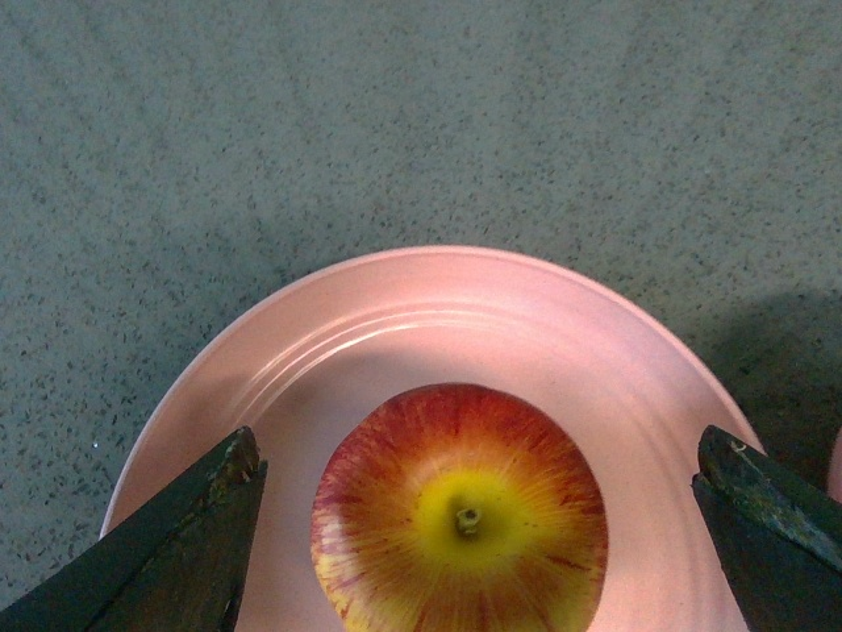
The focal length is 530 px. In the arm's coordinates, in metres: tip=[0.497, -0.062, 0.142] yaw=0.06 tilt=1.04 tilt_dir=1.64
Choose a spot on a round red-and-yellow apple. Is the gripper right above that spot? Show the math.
Round red-and-yellow apple: pixel (461, 512)
Going straight down, the gripper lands at: (460, 457)
Error right in the picture ≈ -0.001 m
Error up in the picture ≈ -0.011 m
Picture right, in the arm's axes = (cos(yaw), sin(yaw)) = (cos(0.06), sin(0.06)) = (0.998, 0.060)
Picture up, in the arm's axes = (-sin(yaw), cos(yaw)) = (-0.060, 0.998)
Move = error right × picture right + error up × picture up = -0.001 × (0.998, 0.060) + (-0.011) × (-0.060, 0.998) = (0.000, -0.011) m
New position = tip + move = (0.497, -0.062) + (0.000, -0.011) = (0.497, -0.073) m
Distance to move = √(0.000² + (-0.011)²) = 0.011 m
Lined up (within 0.02 m)? 0.011 < 0.02, so yes
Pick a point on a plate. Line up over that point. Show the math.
Plate: pixel (378, 325)
Going straight down, the gripper lands at: (460, 457)
Error right in the picture ≈ -0.025 m
Error up in the picture ≈ 0.061 m
Picture right, in the arm's axes = (cos(yaw), sin(yaw)) = (cos(0.06), sin(0.06)) = (0.998, 0.060)
Picture up, in the arm's axes = (-sin(yaw), cos(yaw)) = (-0.060, 0.998)
Move = error right × picture right + error up × picture up = -0.025 × (0.998, 0.060) + 0.061 × (-0.060, 0.998) = (-0.029, 0.059) m
New position = tip + move = (0.497, -0.062) + (-0.029, 0.059) = (0.468, -0.003) m
Distance to move = √((-0.029)² + 0.059²) = 0.066 m
Already lined up (within 0.02 m)? 0.066 ≥ 0.02, so no
